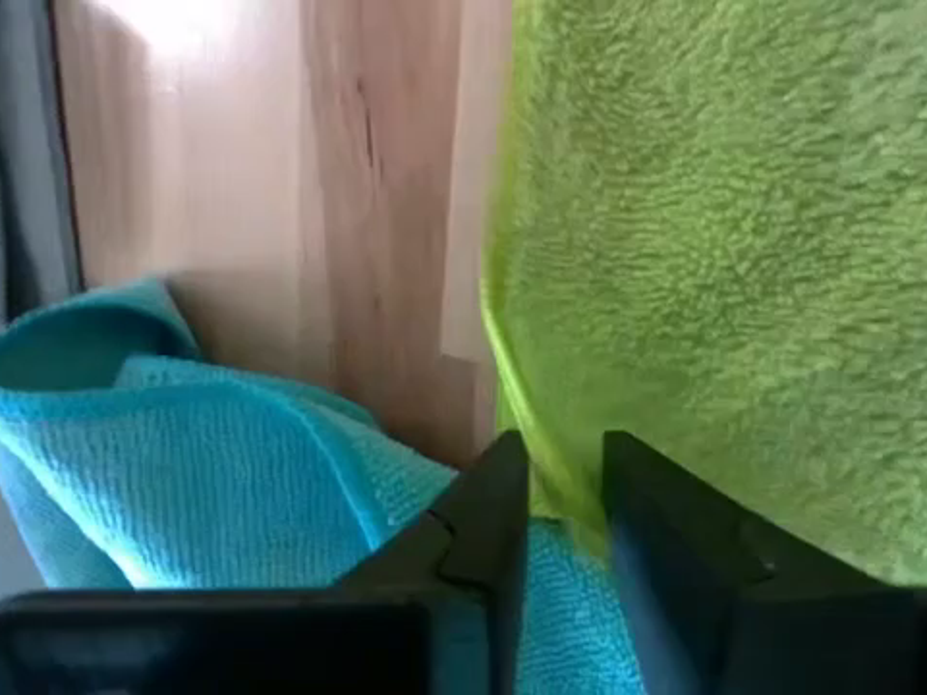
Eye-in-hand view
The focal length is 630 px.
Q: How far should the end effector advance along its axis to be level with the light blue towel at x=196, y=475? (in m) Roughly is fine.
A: Estimated 0.01 metres.
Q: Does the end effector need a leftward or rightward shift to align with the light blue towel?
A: I'd say left.
